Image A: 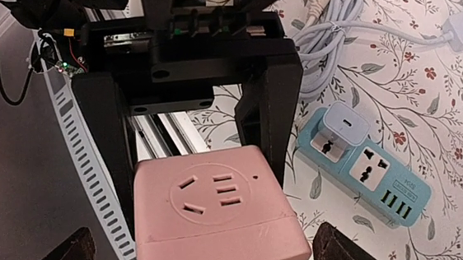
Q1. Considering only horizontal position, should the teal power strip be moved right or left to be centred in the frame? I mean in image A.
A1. Left.

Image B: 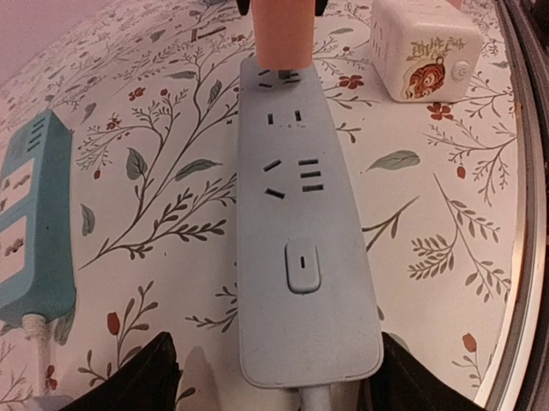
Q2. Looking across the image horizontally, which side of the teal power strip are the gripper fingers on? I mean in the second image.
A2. Right.

